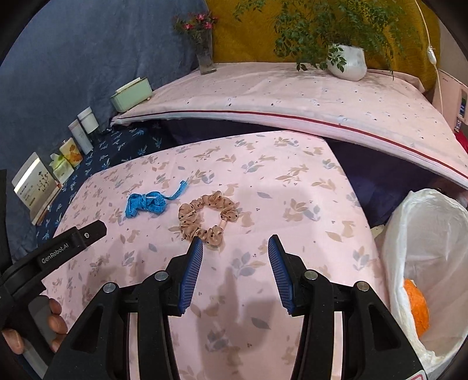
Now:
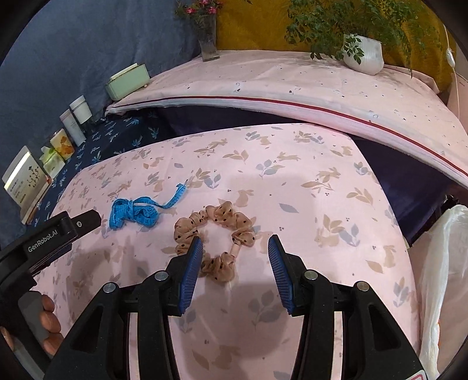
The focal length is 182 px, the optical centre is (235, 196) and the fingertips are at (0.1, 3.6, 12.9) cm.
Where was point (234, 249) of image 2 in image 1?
[222, 223]
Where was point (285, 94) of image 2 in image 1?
[267, 107]
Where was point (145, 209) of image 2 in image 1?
[156, 199]
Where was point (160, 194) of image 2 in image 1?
[167, 190]
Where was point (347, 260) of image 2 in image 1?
[309, 231]
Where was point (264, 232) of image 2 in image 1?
[245, 212]
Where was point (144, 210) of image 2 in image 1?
[155, 200]
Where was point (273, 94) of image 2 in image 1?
[258, 107]
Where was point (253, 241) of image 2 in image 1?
[236, 218]
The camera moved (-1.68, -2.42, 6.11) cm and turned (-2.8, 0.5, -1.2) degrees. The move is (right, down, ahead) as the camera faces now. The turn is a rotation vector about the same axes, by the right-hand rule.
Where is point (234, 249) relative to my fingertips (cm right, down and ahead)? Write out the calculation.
In image 1: (222, 223)
Lens distortion: small
Corrected for the turn = (222, 223) rotated by (2.8, -0.5, 1.2) degrees = (220, 214)
Shift in y = 214 − 249 = -35 px
Pixels from centre = 214 − 196 = 18 px
Depth = (focal length × move down − pixels from centre × move ahead) / shift = (182 × (-2.42) − 18 × 6.11) / (-35) = (-440.44 − 109.98) / (-35) = -550.42 / (-35) = 15.7 cm
Right of the camera ≈ 0.0 cm
Down from the camera ≈ 4.7 cm
From the fingertips = (right, down, depth) − fingertips = (0.0, 4.7, 15.7) − (0.1, 3.6, 12.9) = (-0.1, 1.1, 2.8) cm
If I closed now, would that point be between the fingertips? no
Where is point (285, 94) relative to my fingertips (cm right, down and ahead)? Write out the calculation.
In image 1: (267, 107)
Lens distortion: too large to triangulate
Estimated depth ≈ 26.2 cm
Right of the camera ≈ 8.3 cm
Down from the camera ≈ -17.1 cm
From the fingertips = (right, down, depth) − fingertips = (8.3, -17.1, 26.2) − (0.1, 3.6, 12.9) = (8.2, -20.7, 13.3) cm
If I closed now, would that point be between the fingertips? no
